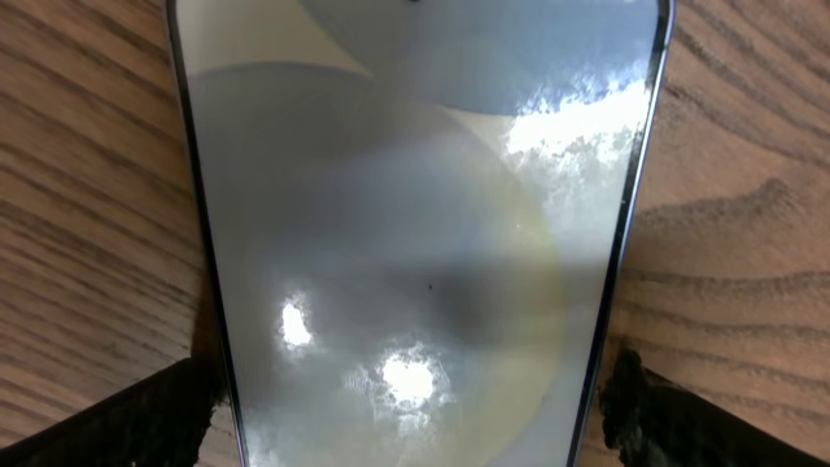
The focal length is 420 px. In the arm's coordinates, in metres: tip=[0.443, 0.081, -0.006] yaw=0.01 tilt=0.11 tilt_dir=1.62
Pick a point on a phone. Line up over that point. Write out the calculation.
Phone: pixel (409, 422)
Going straight down, the gripper lands at: (412, 382)
Error right in the image ≈ 0.000 m
Error up in the image ≈ -0.007 m
Image right, in the arm's axes = (cos(yaw), sin(yaw)) = (cos(0.01), sin(0.01)) = (1.000, 0.010)
Image up, in the arm's axes = (-sin(yaw), cos(yaw)) = (-0.010, 1.000)
Move = error right × image right + error up × image up = 0.000 × (1.000, 0.010) + (-0.007) × (-0.010, 1.000) = (0.000, -0.007) m
Target = tip + move = (0.443, 0.081) + (0.000, -0.007) = (0.443, 0.074) m
Distance to move = √(0.000² + (-0.007)²) = 0.007 m
Lined up to begin with (within 0.02 m)? 0.007 < 0.02, so yes
